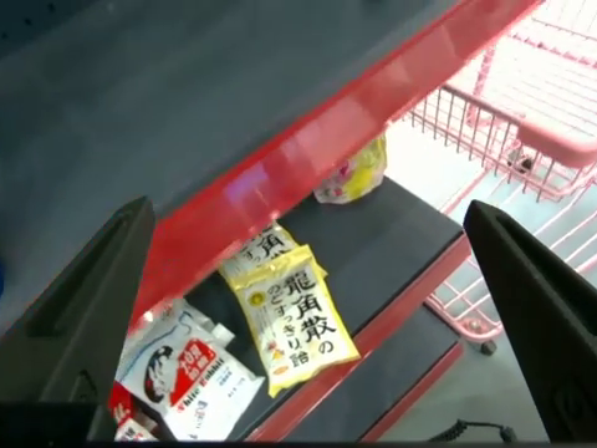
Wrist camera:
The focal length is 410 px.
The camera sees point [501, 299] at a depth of 4.3 inches.
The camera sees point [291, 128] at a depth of 9.5 inches.
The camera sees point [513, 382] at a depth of 38.5 inches.
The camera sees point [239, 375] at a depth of 21.9 inches.
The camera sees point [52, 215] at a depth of 9.2 inches.
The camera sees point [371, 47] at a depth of 10.1 inches.
